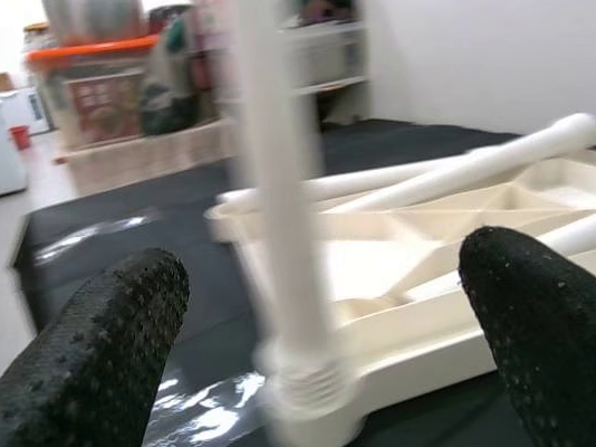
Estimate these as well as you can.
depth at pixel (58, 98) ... 1.270 meters
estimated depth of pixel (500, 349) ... 0.086 meters
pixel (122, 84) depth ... 1.318 meters
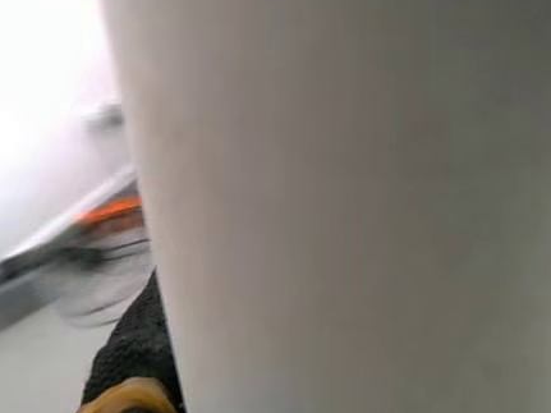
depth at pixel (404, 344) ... 0.048 meters
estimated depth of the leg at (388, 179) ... 0.042 meters
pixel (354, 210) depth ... 0.043 meters
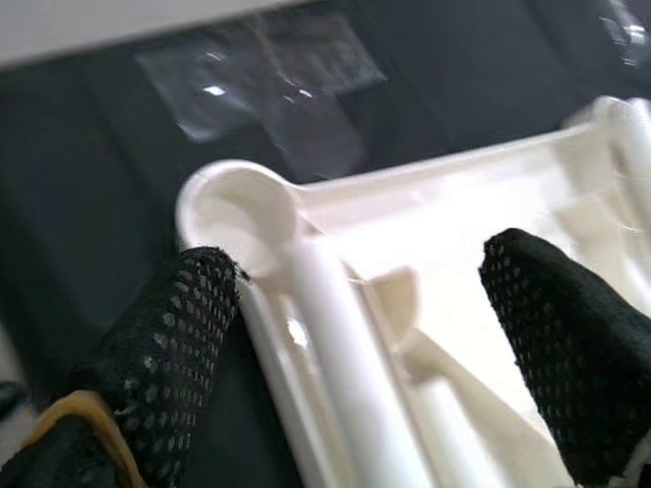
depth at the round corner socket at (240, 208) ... 0.210 meters
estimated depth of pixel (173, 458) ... 0.064 meters
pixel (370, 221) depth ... 0.226 meters
